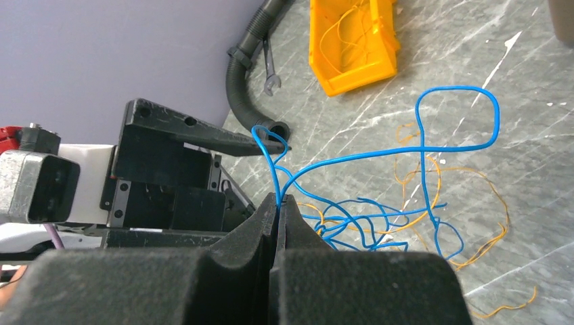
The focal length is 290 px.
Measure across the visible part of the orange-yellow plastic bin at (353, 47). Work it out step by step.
Physical span: about 13.7 cm
Edge pixels: (309, 48), (399, 48)
Apparent span = 399 - 309 = 90 px
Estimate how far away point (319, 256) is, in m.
0.033
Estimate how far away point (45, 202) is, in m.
0.168
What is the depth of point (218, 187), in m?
0.282
